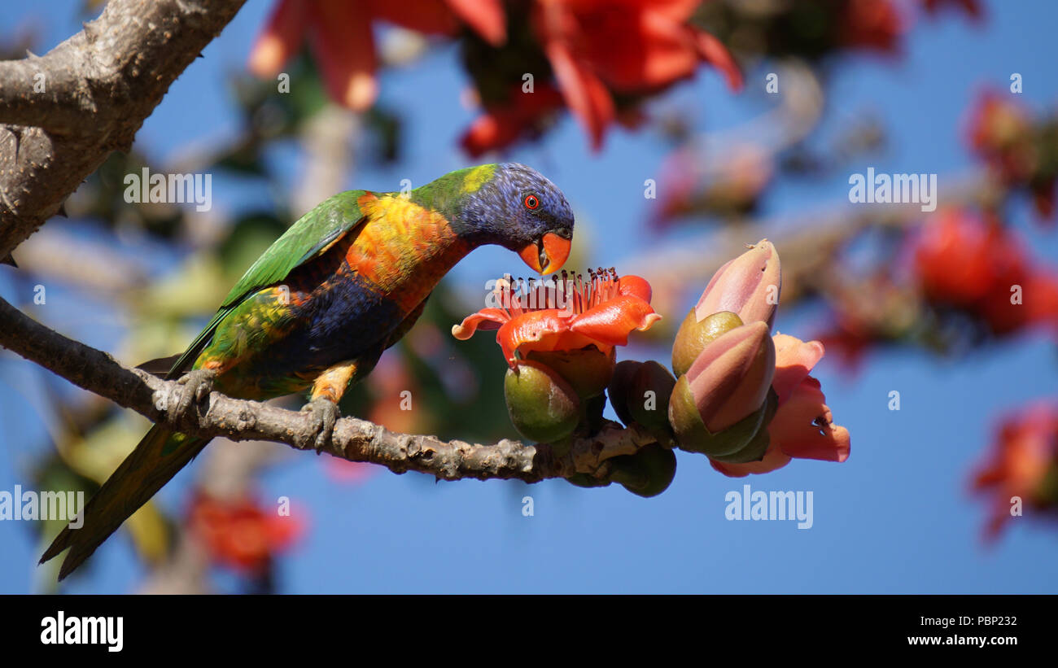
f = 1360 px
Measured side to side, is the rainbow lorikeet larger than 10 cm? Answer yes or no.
No

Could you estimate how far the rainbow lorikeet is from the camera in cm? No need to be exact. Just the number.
63

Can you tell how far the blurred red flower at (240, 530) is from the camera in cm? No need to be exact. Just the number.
113

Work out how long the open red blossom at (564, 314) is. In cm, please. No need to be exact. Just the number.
7

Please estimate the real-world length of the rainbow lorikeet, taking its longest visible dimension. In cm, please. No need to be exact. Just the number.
29

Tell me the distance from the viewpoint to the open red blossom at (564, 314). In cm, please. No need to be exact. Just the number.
49

